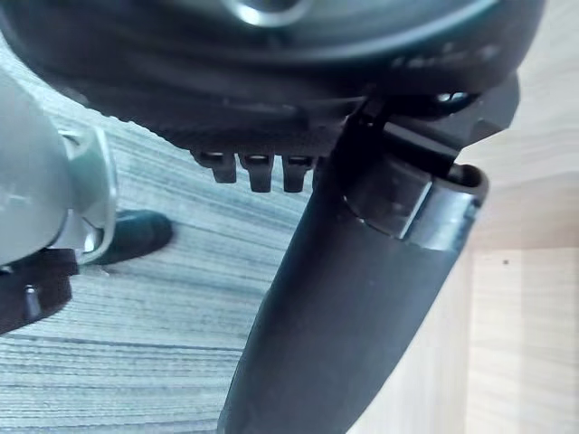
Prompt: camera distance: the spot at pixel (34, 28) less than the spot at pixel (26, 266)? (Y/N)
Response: Y

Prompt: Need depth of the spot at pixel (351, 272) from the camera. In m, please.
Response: approximately 0.049 meters

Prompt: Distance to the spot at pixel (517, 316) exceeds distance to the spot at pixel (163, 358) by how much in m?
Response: approximately 0.190 meters

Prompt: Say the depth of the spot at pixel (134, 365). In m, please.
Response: approximately 0.378 meters

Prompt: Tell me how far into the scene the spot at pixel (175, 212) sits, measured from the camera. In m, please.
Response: approximately 0.426 meters

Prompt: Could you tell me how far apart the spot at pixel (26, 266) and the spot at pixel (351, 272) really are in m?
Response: approximately 0.150 meters

